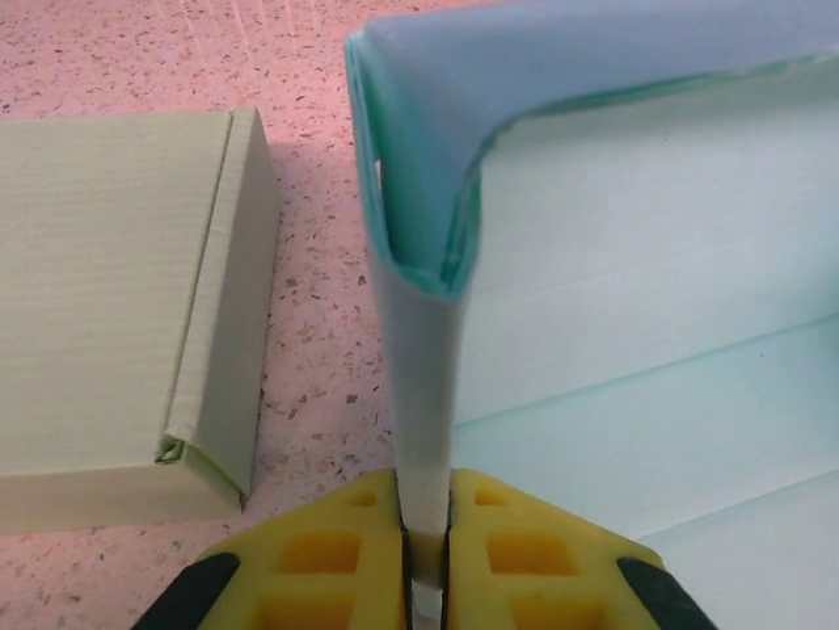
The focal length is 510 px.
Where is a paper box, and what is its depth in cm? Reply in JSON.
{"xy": [138, 219], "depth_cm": 12.2}
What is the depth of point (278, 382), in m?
0.14
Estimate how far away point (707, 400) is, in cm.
12.9
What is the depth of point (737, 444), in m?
0.13
